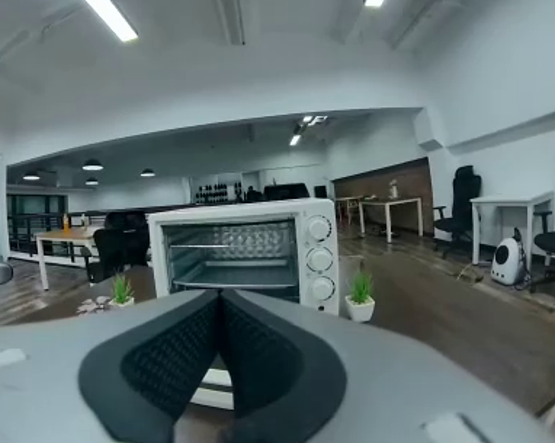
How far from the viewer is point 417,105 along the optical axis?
2.550 metres

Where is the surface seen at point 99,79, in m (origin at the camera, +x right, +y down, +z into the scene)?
(-2.554, -2.077, 2.087)

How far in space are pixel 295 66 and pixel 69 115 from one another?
352.8cm

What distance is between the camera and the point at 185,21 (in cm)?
179.1

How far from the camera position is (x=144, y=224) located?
1.460m

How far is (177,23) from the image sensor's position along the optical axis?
1.802 m

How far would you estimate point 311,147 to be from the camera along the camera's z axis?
13.998 feet

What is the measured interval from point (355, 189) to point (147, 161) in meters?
4.452

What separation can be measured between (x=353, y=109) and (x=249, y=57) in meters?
1.502

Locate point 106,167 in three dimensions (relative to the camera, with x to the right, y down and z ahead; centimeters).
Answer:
(-353.4, -104.1, 357.1)

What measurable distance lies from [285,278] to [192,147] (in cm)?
389.1

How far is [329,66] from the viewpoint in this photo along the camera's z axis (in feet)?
7.972

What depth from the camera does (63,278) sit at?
2143mm

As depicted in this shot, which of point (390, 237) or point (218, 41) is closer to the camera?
point (218, 41)

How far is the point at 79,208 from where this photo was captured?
3.572 metres

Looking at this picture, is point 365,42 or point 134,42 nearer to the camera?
point 134,42

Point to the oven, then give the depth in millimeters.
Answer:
(247, 252), 713 millimeters

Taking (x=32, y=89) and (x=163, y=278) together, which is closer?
(x=163, y=278)
